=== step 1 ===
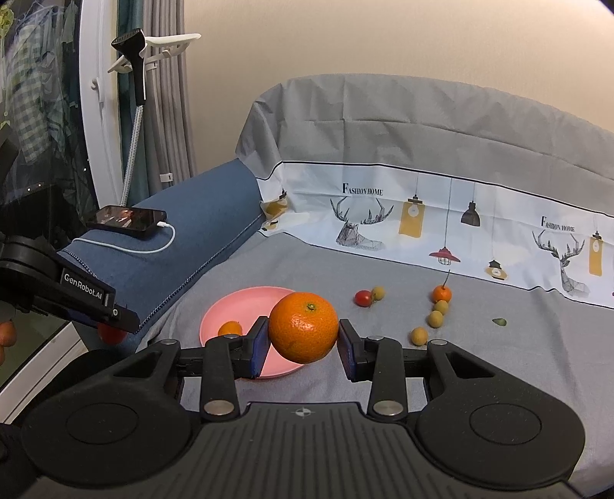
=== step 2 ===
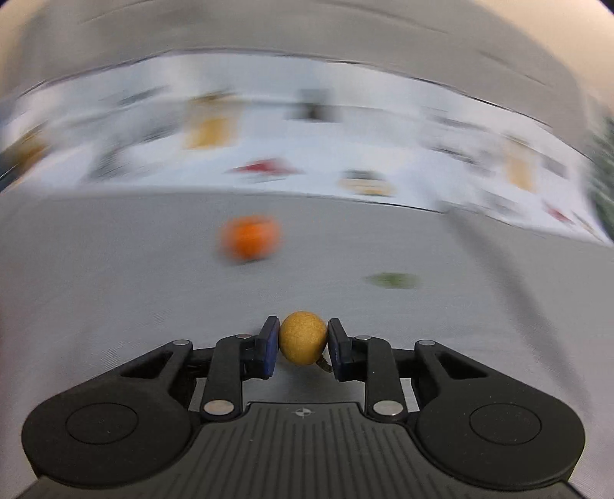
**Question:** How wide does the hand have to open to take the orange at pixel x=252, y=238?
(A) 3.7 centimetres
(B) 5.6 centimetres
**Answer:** A

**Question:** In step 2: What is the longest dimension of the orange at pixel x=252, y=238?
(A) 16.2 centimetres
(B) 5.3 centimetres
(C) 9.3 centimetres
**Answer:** B

